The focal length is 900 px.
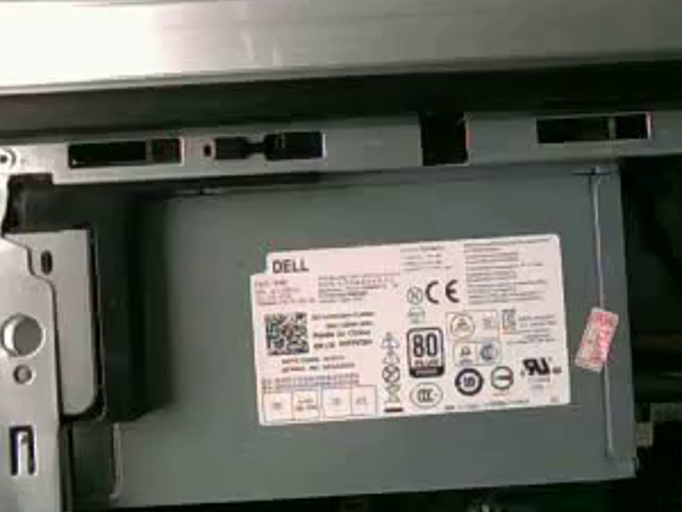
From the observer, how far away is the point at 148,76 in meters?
0.383

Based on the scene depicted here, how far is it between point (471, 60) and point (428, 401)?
0.196 meters

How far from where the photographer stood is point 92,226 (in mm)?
216

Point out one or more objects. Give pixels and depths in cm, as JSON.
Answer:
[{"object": "labelled power supply", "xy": [378, 340], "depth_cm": 22.4}]

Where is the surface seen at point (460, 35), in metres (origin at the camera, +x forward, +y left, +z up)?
(0.376, -0.051, 0.093)

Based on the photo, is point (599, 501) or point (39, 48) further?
point (39, 48)

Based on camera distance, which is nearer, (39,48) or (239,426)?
(239,426)

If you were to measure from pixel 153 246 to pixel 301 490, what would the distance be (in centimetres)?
7.0

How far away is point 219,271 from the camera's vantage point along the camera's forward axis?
0.225 metres

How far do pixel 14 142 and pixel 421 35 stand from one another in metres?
0.206

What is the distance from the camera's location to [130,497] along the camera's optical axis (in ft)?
0.743

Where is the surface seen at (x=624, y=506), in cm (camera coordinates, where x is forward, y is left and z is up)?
(36.0, -11.4, -10.0)

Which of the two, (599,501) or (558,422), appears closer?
(558,422)

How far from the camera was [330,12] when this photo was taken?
37.9cm

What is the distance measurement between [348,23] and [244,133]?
7.08 inches

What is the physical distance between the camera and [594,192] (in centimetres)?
22.1

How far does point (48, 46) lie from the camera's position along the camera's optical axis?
38.4 cm

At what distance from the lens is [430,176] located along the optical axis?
22.2 centimetres
